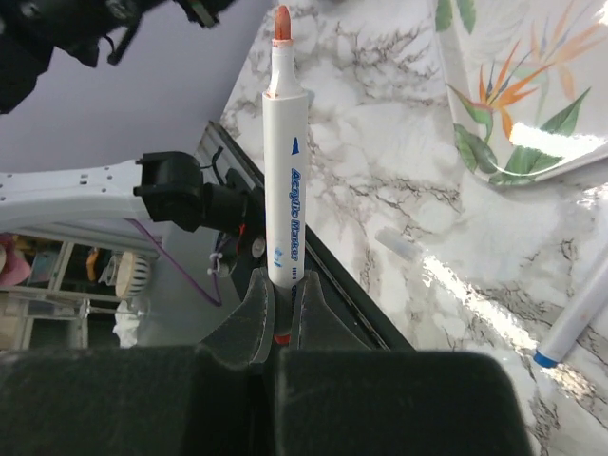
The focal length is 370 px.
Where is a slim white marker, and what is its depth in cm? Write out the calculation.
Location: (286, 99)
Endpoints: (264, 152), (307, 152)
Span in the image = 307 - 264 = 43 px
Real span ≈ 1.2 cm
Distance from the camera = focal length * real span / span in the image = 370 * 1.2 / 43 = 10.3 cm
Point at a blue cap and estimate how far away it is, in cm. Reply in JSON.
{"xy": [543, 361], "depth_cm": 21.4}
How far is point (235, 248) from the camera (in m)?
0.549
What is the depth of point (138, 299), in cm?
84.0
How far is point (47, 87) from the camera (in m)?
0.603
